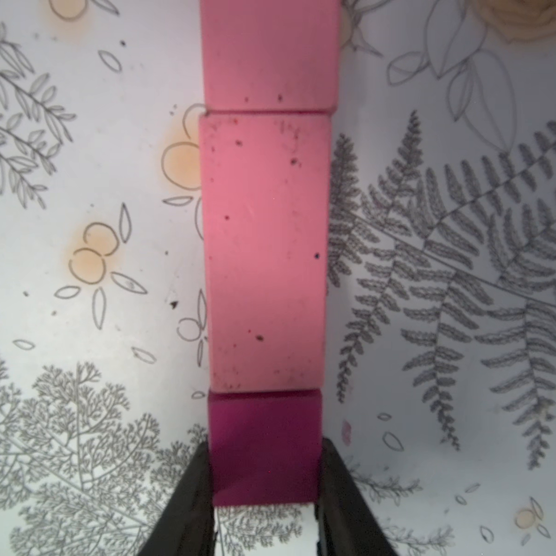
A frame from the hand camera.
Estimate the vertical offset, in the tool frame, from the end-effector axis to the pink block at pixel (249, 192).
Up 7cm.

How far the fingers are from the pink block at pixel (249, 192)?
Approximately 7cm.

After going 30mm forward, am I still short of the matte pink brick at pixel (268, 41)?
No

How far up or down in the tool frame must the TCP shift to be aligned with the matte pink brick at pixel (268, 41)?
Up 10cm.

